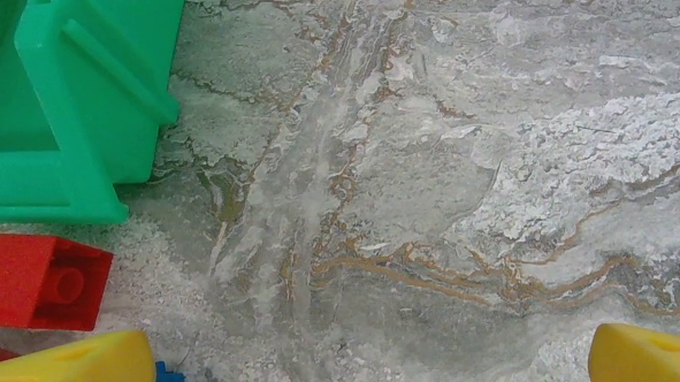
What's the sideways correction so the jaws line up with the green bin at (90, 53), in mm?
Roughly 92 millimeters to the left for the green bin at (90, 53).
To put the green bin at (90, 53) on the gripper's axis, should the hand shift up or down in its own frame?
For pointing at the green bin at (90, 53), the required vertical shift in the end effector's frame is up.
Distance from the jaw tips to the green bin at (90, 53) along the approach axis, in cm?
8.2 centimeters more.
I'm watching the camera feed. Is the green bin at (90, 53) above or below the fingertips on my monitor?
The green bin at (90, 53) appears above the fingertips in the shot.
